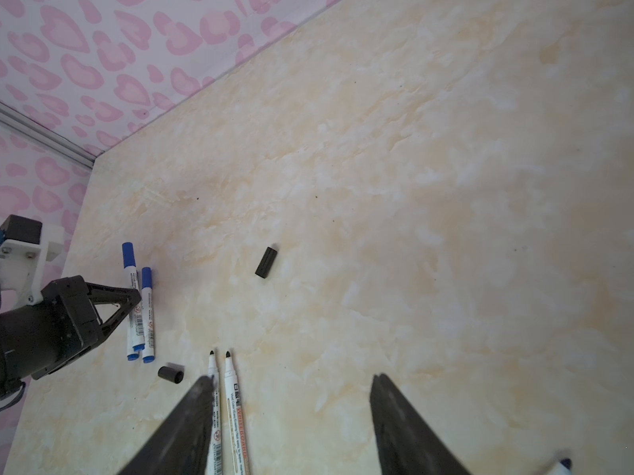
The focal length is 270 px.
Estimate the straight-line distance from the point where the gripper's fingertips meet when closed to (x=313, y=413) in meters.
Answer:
0.184

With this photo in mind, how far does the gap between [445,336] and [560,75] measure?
235mm

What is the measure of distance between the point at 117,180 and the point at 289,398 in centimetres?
58.9

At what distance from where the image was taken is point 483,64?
0.947 feet

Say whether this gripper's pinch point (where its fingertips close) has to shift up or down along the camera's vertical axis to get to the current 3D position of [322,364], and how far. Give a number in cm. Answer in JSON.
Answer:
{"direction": "down", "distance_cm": 6.4}

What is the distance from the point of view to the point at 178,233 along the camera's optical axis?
410 mm

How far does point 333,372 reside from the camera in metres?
0.251

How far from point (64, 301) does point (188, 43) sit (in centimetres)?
47.6

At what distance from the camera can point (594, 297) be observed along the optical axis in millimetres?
201

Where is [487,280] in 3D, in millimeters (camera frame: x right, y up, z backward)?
(134, -32, -228)

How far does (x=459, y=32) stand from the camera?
312 millimetres

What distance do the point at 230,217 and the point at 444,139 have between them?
10.79 inches

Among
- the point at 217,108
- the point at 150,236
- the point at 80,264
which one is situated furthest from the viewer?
the point at 80,264

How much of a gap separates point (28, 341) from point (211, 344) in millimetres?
167

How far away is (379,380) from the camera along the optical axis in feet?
0.302

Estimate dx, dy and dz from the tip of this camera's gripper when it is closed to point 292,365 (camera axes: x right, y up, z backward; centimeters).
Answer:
(-1.5, -7.1, -17.4)

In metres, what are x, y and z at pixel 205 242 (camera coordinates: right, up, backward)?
(-0.166, -0.007, -0.378)

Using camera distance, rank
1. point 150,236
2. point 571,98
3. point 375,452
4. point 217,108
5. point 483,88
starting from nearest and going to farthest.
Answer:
1. point 375,452
2. point 571,98
3. point 483,88
4. point 150,236
5. point 217,108

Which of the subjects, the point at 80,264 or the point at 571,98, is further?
the point at 80,264

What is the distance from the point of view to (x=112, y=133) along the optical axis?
2.106 feet

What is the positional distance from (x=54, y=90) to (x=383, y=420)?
82.3cm

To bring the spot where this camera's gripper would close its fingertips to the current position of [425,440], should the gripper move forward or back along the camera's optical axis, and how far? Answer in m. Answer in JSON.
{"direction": "back", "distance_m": 0.026}

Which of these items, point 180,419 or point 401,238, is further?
point 401,238

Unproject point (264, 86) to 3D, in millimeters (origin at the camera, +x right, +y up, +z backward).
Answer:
(-88, 235, -435)

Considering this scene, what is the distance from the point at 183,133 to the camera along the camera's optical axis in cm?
50.1

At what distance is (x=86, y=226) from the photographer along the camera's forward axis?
0.561 meters

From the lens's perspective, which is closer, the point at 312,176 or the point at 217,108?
the point at 312,176
